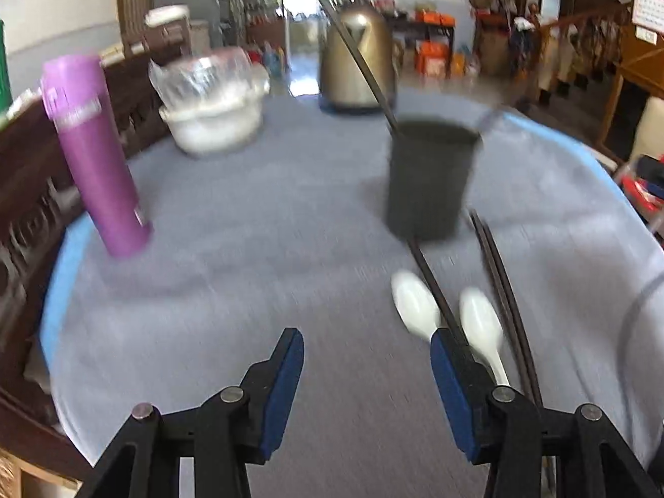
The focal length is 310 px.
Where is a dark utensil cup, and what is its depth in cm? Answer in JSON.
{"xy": [431, 151], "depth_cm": 21.0}
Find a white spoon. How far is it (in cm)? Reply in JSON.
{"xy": [416, 307], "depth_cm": 21.4}
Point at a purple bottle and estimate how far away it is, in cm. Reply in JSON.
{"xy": [107, 177], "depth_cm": 20.2}
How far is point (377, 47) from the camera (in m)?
0.435
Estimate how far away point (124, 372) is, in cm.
16.2
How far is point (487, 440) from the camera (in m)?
0.061
